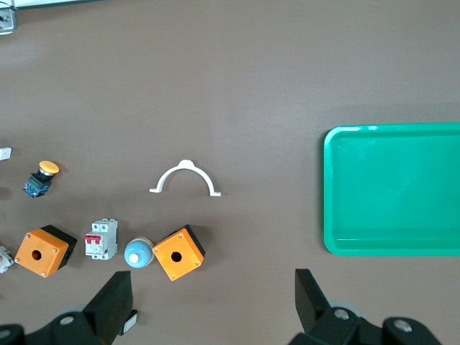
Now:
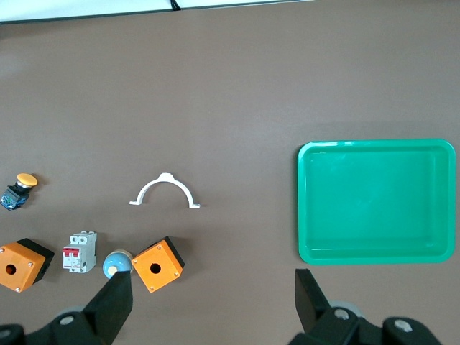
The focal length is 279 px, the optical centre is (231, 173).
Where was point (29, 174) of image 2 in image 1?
[50, 161]
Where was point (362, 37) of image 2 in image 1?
[397, 10]
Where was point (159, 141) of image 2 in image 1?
[178, 127]
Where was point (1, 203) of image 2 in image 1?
[25, 190]
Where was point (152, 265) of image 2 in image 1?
[173, 253]
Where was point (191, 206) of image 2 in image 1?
[212, 194]
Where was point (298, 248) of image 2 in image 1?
[323, 238]
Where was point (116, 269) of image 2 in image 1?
[137, 257]
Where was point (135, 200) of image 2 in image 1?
[155, 187]
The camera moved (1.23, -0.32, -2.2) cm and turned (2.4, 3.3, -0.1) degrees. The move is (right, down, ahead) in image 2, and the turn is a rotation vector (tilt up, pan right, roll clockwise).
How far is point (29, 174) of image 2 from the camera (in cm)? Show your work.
Same point in image 1: (50, 161)
Lens distortion: small
Without the rotation = (50, 161) rotated by (-2.4, -3.3, 0.1) degrees = (26, 172)
Parallax in x = 26 − 29 = -3 px, too small to triangulate
Depth ≈ 61.9 cm
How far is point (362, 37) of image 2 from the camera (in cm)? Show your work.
Same point in image 1: (397, 10)
Lens distortion: small
Without the rotation = (397, 10) rotated by (-2.4, -3.3, 0.1) degrees = (373, 30)
Parallax in x = 373 − 362 = 11 px
Pixels from centre = 373 − 231 = 142 px
Depth = (focal length × move right − pixels from centre × move ahead) ÷ parallax = (279 × 1.23 − 142 × (-2.2)) ÷ 11 = (343.17 − (-312.4)) ÷ 11 = 655.57 ÷ 11 = 59.6 cm
